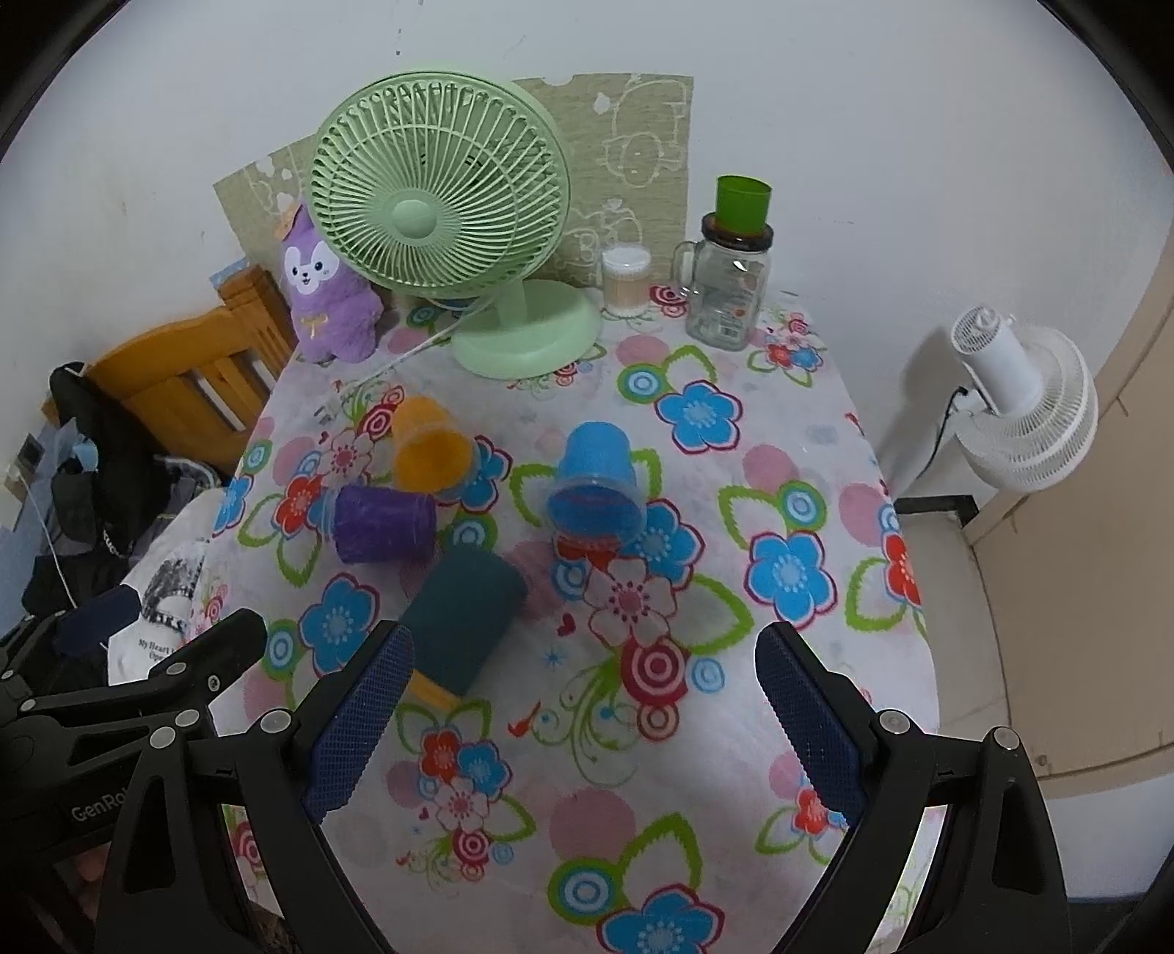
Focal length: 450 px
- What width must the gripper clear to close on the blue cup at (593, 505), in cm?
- about 5.7 centimeters
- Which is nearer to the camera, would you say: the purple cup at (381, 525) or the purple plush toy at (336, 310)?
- the purple cup
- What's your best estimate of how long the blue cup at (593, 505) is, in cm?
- about 10.1 centimeters
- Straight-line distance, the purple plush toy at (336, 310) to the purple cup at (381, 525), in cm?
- about 31.2 centimeters
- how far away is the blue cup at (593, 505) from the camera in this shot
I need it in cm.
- about 37.0 centimeters
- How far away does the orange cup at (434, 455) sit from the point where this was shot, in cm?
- about 37.2 centimeters
